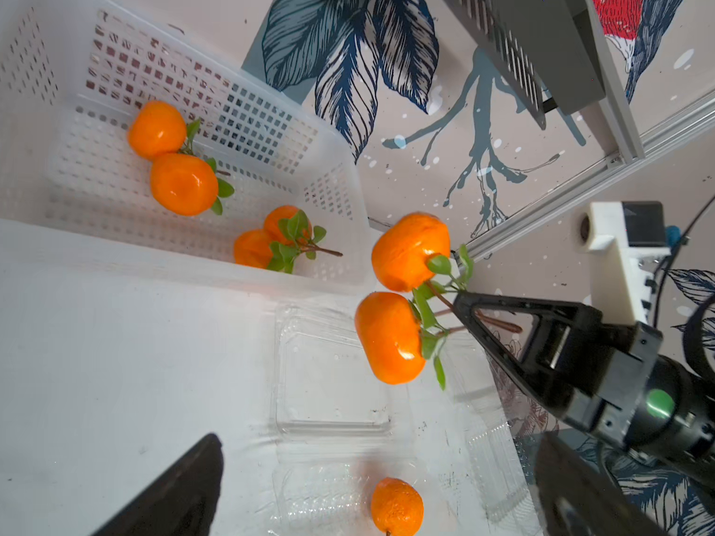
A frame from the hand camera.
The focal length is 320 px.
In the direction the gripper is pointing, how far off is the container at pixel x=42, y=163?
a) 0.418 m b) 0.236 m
b
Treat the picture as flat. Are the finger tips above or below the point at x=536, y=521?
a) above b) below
a
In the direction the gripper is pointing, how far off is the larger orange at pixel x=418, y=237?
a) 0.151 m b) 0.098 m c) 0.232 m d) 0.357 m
a
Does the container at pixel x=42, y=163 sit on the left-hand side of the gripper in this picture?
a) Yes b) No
a
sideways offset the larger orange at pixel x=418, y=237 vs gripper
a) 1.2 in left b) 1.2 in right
b
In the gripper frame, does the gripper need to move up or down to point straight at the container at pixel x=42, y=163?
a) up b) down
a
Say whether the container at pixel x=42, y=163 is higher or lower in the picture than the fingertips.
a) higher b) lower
a
